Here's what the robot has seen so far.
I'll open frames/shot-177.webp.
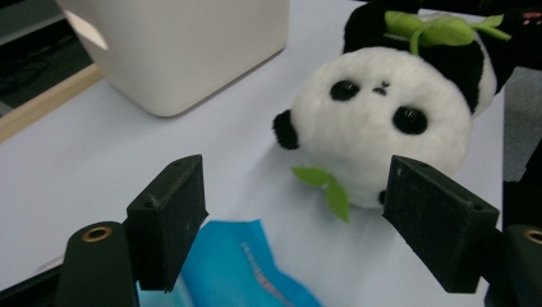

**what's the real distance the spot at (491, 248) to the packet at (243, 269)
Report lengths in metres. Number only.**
0.123

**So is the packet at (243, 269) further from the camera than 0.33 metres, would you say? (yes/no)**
No

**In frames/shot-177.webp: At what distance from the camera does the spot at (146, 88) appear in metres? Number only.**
0.297

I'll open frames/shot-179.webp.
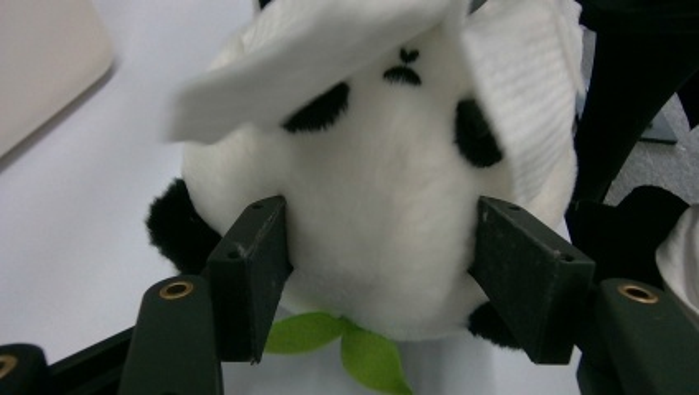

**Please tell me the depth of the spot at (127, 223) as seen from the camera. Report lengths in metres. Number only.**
0.186

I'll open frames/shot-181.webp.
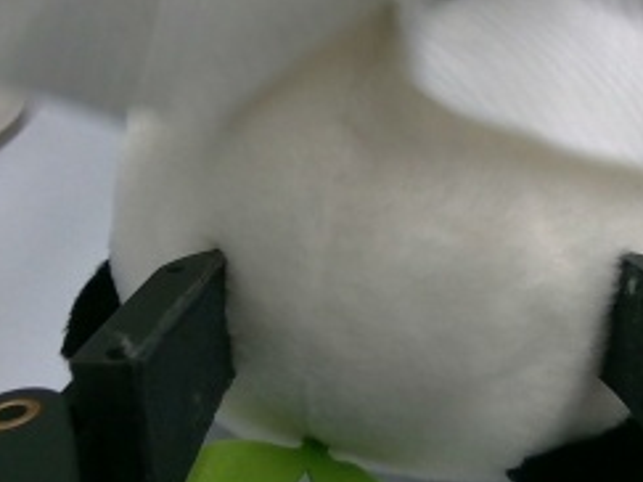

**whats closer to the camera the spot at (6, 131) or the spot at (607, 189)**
spot at (607, 189)

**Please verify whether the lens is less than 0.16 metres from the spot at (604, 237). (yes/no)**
Yes

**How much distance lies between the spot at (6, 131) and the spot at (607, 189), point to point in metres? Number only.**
0.266

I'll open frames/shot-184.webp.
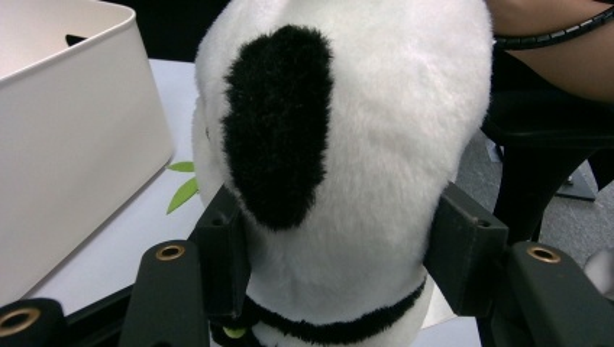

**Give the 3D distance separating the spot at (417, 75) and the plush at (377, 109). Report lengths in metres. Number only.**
0.014

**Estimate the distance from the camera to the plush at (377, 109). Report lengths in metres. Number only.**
0.075

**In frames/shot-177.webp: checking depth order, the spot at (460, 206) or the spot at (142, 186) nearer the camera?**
spot at (460, 206)

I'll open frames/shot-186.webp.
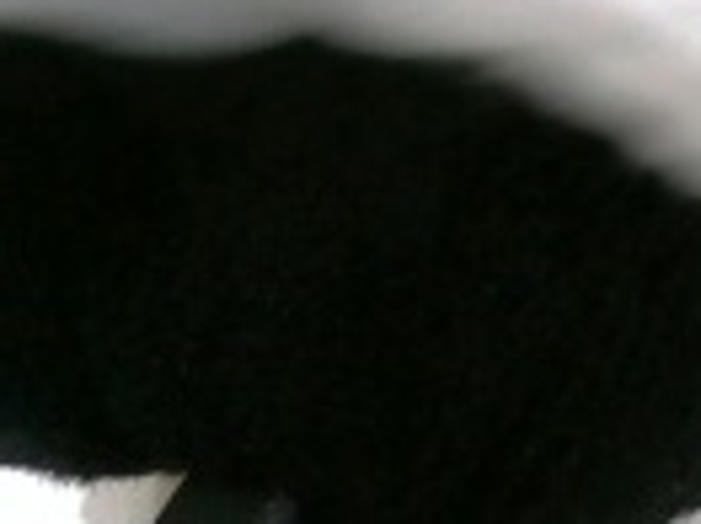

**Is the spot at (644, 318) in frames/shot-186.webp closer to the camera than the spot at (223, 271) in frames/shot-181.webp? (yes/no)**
Yes

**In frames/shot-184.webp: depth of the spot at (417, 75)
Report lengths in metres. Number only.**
0.077

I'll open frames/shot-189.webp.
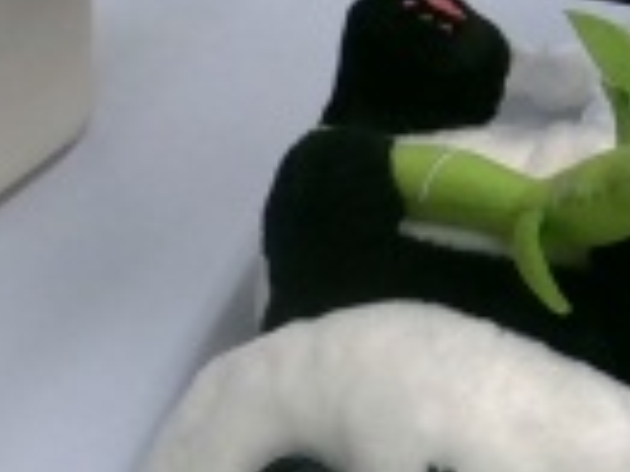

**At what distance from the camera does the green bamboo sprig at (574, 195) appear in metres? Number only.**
0.229

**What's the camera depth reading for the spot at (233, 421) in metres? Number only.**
0.227

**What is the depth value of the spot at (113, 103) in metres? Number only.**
0.476

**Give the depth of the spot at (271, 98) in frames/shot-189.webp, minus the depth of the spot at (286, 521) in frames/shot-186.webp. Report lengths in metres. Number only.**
0.414

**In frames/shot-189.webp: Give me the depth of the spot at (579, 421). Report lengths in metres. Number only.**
0.204

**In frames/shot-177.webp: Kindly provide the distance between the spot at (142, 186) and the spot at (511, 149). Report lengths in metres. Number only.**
1.413

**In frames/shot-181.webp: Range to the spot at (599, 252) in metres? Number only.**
0.085

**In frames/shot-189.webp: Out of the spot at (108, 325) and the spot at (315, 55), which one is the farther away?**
spot at (315, 55)

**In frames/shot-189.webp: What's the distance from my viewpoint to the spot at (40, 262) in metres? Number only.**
0.390

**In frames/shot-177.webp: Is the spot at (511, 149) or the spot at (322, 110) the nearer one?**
spot at (322, 110)

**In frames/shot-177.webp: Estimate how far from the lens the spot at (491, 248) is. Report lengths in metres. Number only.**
0.069

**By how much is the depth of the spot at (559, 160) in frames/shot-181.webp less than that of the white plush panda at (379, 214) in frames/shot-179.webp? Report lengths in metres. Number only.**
0.028

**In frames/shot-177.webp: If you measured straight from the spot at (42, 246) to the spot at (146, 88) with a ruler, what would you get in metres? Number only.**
0.173

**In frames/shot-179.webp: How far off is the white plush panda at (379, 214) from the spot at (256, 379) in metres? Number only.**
0.089

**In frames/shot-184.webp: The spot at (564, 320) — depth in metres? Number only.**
0.048

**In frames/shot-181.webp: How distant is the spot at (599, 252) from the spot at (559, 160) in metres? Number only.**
0.016

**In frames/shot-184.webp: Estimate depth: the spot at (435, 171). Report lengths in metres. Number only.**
0.081

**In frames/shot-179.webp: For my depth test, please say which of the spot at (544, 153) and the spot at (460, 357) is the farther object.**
spot at (460, 357)

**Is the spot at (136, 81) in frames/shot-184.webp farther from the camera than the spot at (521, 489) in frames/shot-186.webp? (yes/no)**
Yes

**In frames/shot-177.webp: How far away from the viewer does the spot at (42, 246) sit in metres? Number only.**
0.240

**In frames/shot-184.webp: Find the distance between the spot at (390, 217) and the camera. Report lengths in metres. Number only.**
0.079

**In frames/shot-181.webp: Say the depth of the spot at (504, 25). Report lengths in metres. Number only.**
0.100

